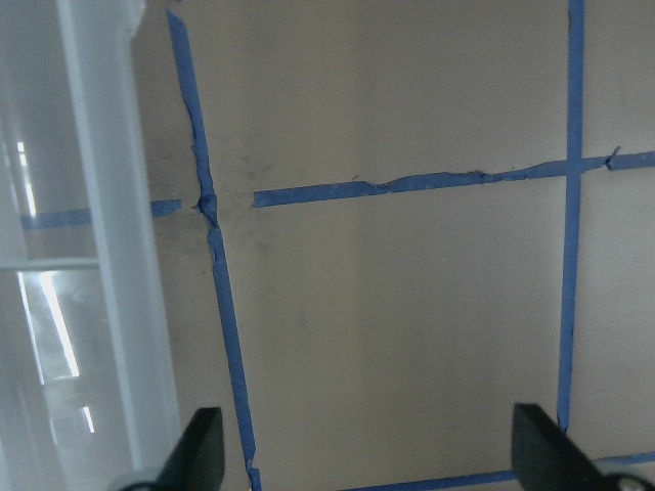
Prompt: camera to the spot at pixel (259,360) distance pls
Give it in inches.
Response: 13.3

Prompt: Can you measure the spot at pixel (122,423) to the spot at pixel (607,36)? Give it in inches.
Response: 16.5

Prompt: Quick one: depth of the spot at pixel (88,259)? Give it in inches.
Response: 12.2

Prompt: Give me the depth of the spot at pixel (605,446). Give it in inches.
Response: 14.8

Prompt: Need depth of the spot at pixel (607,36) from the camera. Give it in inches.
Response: 11.5

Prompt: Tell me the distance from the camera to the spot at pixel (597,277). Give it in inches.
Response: 13.2

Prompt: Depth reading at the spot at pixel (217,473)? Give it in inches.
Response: 5.4

